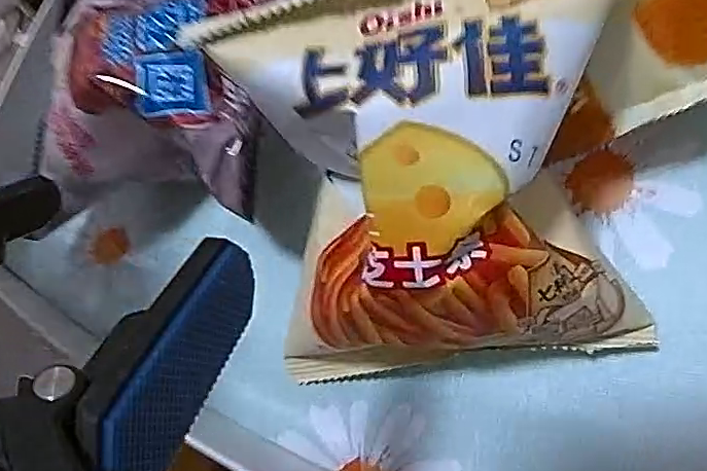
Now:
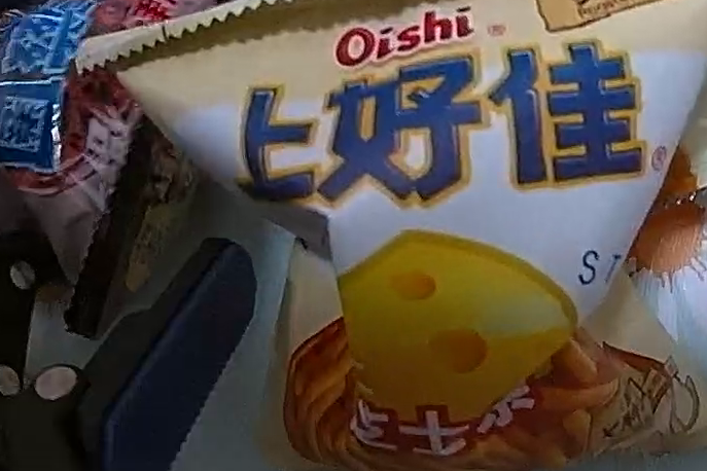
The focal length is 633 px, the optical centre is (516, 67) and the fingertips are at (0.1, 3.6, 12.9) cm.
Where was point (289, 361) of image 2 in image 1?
[314, 264]
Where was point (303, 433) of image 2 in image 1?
[325, 313]
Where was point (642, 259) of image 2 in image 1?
[583, 200]
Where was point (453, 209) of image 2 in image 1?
[430, 108]
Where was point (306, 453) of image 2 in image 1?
[325, 332]
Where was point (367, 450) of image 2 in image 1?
[373, 295]
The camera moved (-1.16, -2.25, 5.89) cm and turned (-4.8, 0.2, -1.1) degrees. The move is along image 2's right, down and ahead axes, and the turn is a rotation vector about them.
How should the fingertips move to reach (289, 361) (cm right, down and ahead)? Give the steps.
Match in image 1: (314, 264)
Lens distortion: too large to triangulate
Depth by eye ~ 12.8 cm
Right of the camera ~ -5.2 cm
Down from the camera ~ 6.8 cm
From the fingertips = (right, down, depth) - fingertips = (-5.2, 6.8, 12.8) - (0.1, 3.6, 12.9) = (-5.3, 3.2, -0.1) cm
Would closing now pinch that exact spot? no
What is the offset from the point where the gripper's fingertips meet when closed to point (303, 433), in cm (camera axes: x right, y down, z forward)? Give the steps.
Match in image 1: (325, 313)
Lens distortion: too large to triangulate
Depth by eye ~ 11.9 cm
Right of the camera ~ -4.8 cm
Down from the camera ~ 8.2 cm
From the fingertips = (right, down, depth) - fingertips = (-4.8, 8.2, 11.9) - (0.1, 3.6, 12.9) = (-4.9, 4.6, -1.0) cm
Would closing now pinch that exact spot? no
